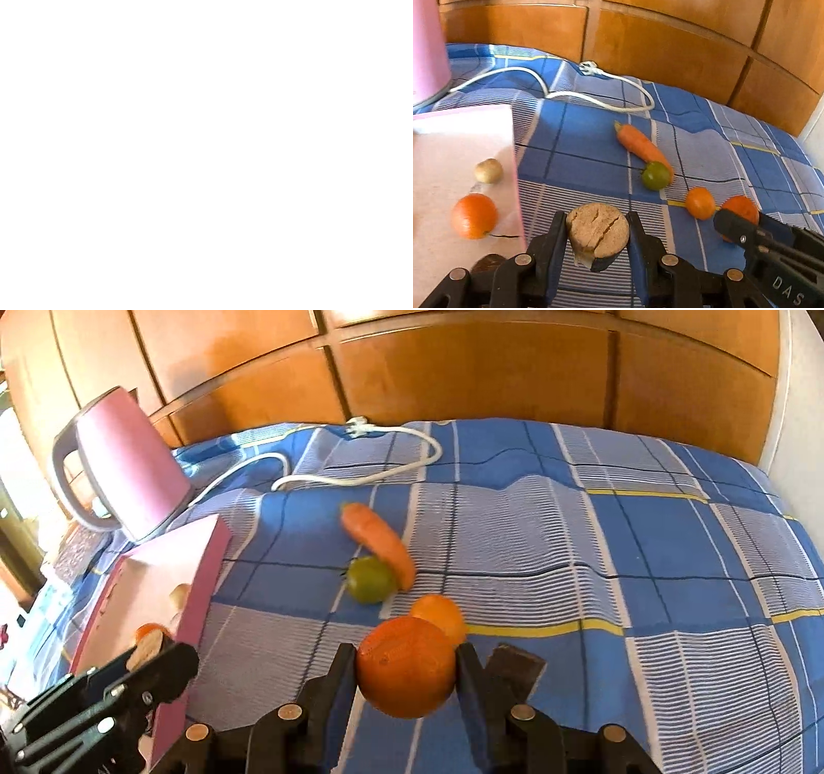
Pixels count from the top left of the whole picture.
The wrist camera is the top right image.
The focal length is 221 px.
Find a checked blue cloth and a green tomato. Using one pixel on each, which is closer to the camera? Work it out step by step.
Checked blue cloth: at (582, 160), depth ≈ 26.4 cm
Green tomato: at (655, 175), depth ≈ 23.8 cm
Depths: 23.8 < 26.4
Answer: green tomato
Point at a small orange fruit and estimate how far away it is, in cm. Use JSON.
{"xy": [699, 203], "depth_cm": 21.8}
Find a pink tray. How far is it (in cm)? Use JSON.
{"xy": [427, 139], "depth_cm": 23.3}
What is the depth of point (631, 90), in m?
0.403
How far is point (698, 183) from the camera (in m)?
0.271
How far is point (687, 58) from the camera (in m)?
0.427
